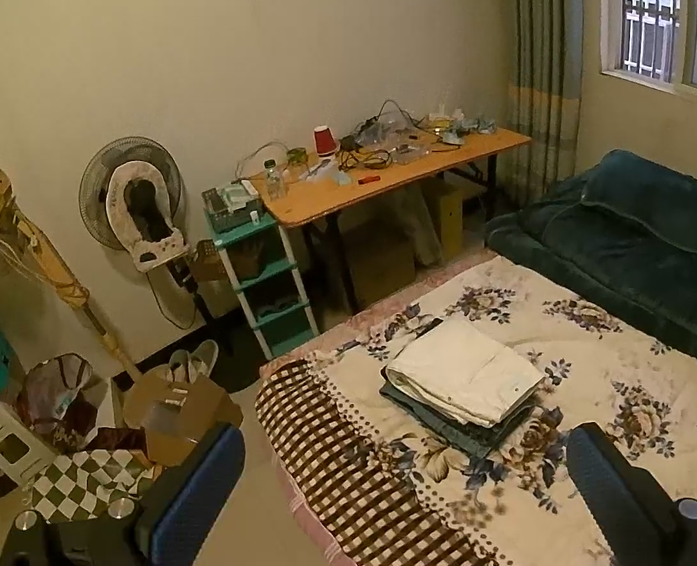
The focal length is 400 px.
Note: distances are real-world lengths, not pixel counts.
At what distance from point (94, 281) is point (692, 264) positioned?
2199 millimetres

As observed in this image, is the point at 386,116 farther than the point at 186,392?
Yes

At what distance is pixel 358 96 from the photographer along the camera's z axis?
169.8 cm

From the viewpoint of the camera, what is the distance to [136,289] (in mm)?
1607

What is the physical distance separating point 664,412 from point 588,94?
1.748 meters

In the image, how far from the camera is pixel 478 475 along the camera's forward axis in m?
0.709

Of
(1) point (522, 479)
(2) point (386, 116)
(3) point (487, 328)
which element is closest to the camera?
(1) point (522, 479)

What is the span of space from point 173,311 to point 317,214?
81.7 centimetres

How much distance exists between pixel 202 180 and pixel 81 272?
660mm

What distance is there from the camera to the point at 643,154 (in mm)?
1527

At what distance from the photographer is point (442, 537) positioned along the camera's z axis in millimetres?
621

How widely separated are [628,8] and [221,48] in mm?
2014

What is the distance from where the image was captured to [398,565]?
59.7 centimetres

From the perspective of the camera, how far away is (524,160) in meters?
2.134

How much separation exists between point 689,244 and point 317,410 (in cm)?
116.3

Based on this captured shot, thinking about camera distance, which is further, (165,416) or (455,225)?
(455,225)

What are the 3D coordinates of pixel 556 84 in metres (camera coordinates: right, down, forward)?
(1.057, -1.086, 1.705)

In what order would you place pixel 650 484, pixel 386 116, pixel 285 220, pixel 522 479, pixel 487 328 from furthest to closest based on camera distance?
pixel 386 116 > pixel 285 220 > pixel 487 328 > pixel 522 479 > pixel 650 484

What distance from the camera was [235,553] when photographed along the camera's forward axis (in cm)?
103.9

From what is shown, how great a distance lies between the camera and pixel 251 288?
151.8cm

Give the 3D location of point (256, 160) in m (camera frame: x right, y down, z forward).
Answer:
(-0.409, -0.532, 1.640)

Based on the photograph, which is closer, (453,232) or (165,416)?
(165,416)

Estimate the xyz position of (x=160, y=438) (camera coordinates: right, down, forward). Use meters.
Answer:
(-0.731, 0.566, 1.301)
